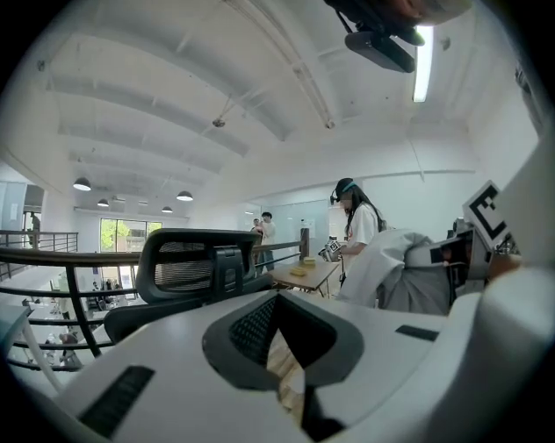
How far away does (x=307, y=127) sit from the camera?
274.6cm

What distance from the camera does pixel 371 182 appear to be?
7.946 feet

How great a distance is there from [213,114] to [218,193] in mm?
2789

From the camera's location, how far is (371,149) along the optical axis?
197.4cm

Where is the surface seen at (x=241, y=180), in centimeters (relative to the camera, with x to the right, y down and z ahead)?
(-110.3, -128.6, 394.3)

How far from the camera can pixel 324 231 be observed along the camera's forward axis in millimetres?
4094

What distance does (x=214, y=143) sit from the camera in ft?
10.636

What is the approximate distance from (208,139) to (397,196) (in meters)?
4.562

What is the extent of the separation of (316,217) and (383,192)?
219.7 cm

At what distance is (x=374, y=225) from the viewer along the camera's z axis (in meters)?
0.871

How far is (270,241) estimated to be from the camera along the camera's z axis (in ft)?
10.714

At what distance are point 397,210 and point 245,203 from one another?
4378 millimetres

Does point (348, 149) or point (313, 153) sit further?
point (313, 153)

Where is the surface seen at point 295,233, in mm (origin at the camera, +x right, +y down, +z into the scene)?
(631, 432, 4598)

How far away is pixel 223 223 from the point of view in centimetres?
457.4

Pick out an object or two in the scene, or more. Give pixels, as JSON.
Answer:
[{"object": "black mesh chair", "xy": [194, 260]}, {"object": "dark railing", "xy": [49, 260]}]

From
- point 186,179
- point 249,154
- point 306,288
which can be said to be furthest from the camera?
point 186,179

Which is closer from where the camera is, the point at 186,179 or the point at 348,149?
the point at 348,149
